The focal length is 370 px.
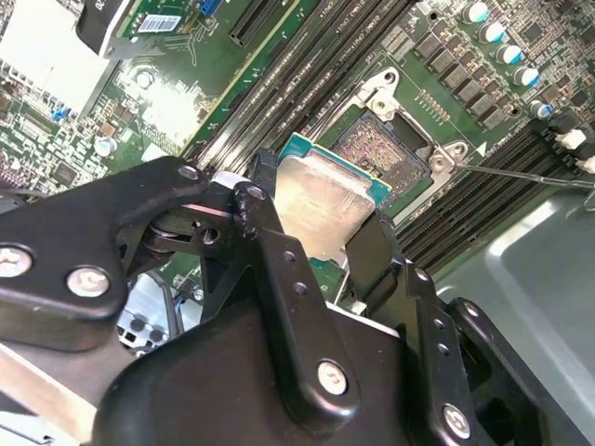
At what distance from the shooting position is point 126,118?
0.197 m

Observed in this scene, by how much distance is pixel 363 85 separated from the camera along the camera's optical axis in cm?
18.6

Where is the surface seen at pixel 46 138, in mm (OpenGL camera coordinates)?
(-140, 46, -205)

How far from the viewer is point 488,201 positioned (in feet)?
0.699

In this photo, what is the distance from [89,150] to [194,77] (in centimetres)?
7.6

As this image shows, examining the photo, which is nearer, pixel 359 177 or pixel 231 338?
pixel 231 338

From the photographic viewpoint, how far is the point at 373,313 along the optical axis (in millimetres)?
117

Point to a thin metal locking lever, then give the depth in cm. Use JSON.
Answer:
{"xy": [521, 174], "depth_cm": 20.0}

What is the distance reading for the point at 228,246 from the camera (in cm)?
10.8

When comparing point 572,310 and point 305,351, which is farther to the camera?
point 572,310

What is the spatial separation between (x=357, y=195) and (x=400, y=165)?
2.83 inches

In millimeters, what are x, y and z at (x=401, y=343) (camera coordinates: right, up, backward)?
(25, -30, -89)

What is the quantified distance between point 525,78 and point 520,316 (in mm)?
118

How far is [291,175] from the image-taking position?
5.45 inches

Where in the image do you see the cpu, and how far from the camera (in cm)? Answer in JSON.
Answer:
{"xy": [320, 201], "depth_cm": 14.5}

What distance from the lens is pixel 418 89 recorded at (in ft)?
0.612

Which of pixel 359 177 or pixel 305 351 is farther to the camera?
pixel 359 177

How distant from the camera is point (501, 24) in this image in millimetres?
165

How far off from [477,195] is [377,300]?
0.412 feet
